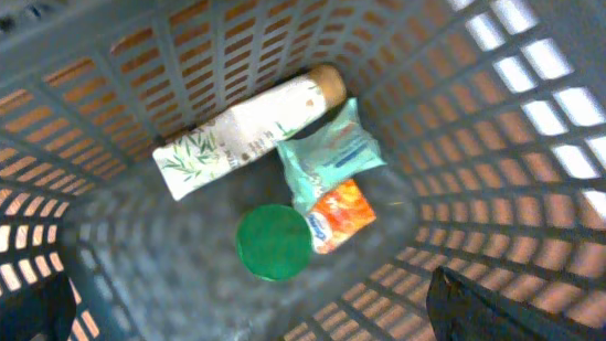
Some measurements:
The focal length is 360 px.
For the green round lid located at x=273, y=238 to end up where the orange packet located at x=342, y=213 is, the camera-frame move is 77 mm right, 12 mm up and 66 mm forward.
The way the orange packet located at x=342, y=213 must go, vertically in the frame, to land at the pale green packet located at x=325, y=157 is up.
